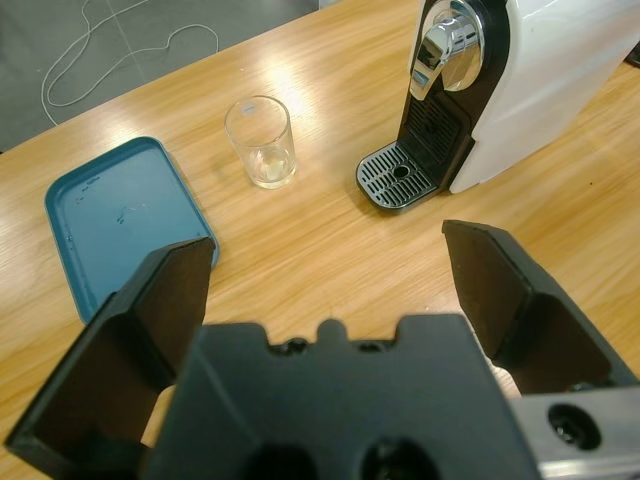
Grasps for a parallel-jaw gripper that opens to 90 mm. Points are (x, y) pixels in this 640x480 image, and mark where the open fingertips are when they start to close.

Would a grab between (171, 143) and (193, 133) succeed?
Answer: No

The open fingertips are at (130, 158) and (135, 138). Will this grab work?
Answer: Yes

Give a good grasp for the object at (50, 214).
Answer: [[54, 257], [75, 246]]

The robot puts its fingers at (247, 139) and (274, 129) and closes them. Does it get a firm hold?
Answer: No

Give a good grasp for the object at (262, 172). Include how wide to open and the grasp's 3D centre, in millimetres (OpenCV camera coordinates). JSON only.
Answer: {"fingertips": [[224, 145], [297, 123]], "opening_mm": 90, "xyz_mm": [-78, -148, 353]}

